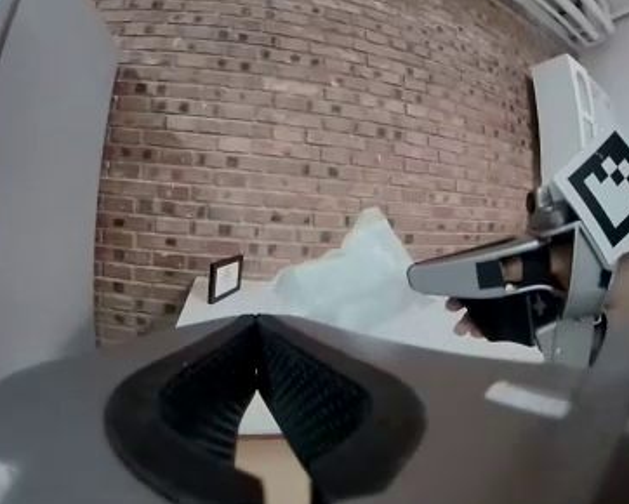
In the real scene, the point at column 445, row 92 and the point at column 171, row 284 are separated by 1.409m, point to point.
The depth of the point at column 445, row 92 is 1.046m.
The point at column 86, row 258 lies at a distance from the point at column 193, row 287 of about 0.341m.
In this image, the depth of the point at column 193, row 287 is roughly 0.738m.
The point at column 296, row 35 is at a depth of 0.768m.
